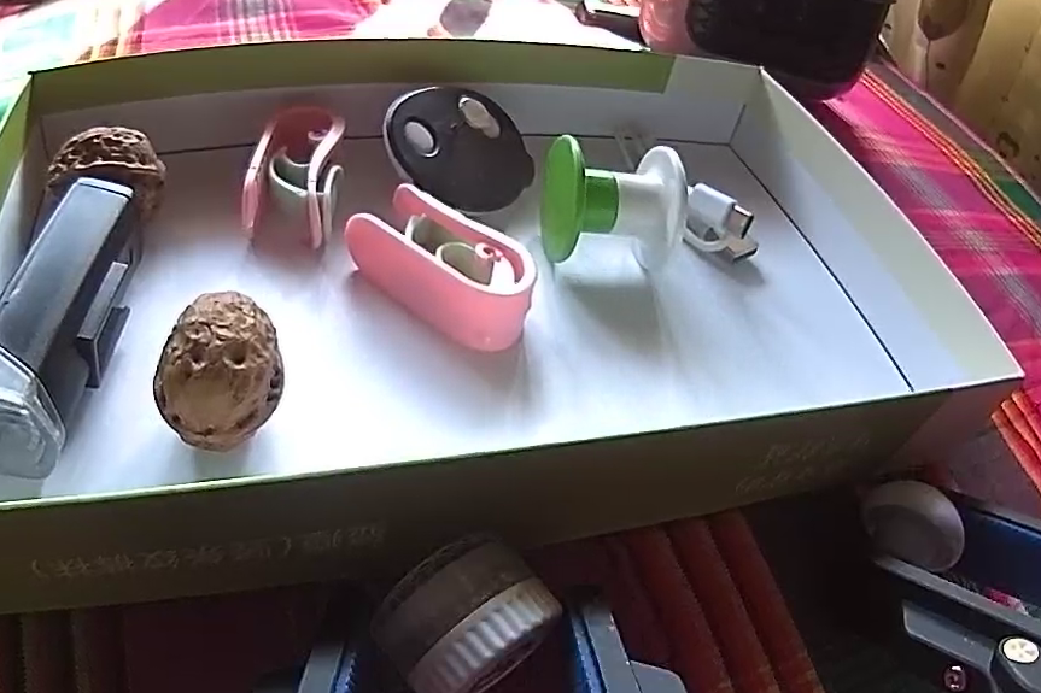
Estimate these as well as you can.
Estimate depth: the black light at pixel (50, 323). Reply in plain English.
Answer:
The black light at pixel (50, 323) is at a depth of 4.9 inches.
Of the two, the walnut at pixel (217, 385) and the green-and-white spool at pixel (606, 204), which one is farther back? Reply in plain English.
Answer:
When the walnut at pixel (217, 385) and the green-and-white spool at pixel (606, 204) are compared by camera distance, the farther is the green-and-white spool.
would the walnut at pixel (217, 385) be more than 3 inches across
(yes/no)
Answer:
no
i need the depth for the ribbed white lid at pixel (473, 638)
Reply in plain English.
Answer:
Relative to the camera, the ribbed white lid at pixel (473, 638) sits at a depth of 4.1 inches.
how far apart the black light at pixel (50, 323) and the green box at pixel (175, 553)
Reply in plain English.
Answer:
A string stretched from the black light at pixel (50, 323) to the green box at pixel (175, 553) would measure 2.1 inches.
